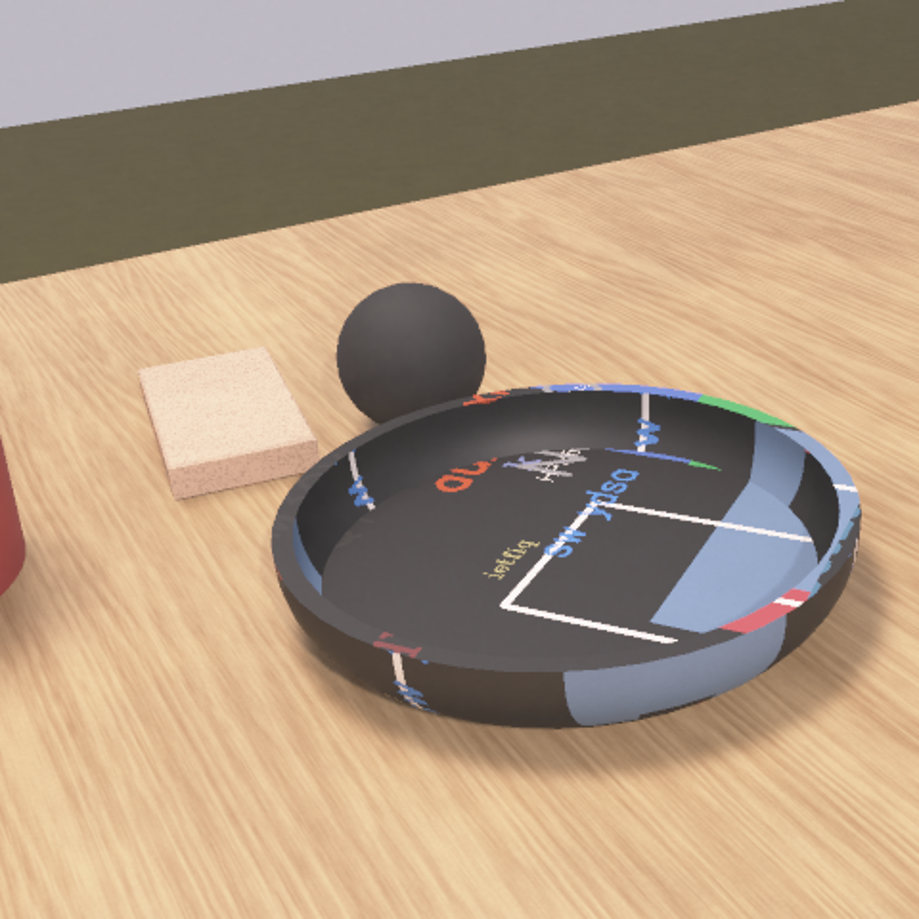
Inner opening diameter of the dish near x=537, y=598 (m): 0.12 meters
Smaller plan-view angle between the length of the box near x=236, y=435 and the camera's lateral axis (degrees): 72 degrees
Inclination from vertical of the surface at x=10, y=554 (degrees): 1 degree
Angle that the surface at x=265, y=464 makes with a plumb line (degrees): 0 degrees
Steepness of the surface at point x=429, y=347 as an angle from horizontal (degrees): 63 degrees
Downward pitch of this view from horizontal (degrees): 26 degrees
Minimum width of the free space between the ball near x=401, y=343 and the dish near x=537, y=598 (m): 0.01 meters
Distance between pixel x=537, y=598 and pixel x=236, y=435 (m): 0.12 meters
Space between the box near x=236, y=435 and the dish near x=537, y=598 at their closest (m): 0.03 meters
